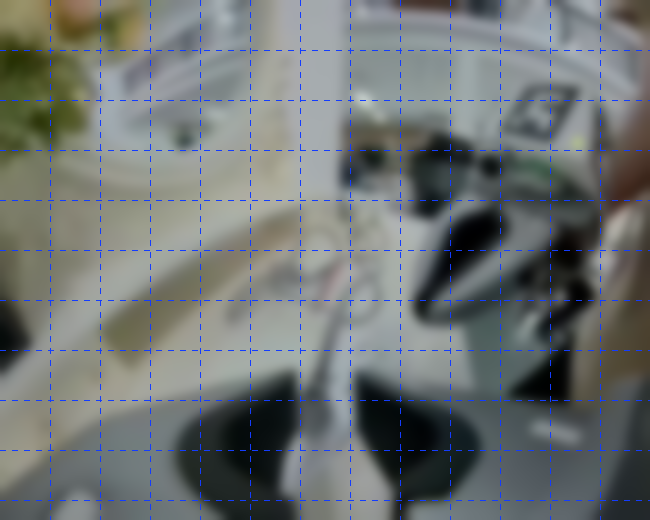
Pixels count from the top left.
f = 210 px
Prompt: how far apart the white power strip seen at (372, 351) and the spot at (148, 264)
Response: 23.6 cm

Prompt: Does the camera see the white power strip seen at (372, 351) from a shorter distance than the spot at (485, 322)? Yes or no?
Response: yes

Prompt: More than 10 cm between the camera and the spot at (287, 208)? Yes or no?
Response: yes

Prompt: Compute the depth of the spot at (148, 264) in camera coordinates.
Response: 16.1 cm

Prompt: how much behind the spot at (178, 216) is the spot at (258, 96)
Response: 9.5 cm

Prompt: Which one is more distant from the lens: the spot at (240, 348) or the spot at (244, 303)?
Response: the spot at (244, 303)

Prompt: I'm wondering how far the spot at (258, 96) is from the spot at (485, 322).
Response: 197.9 cm

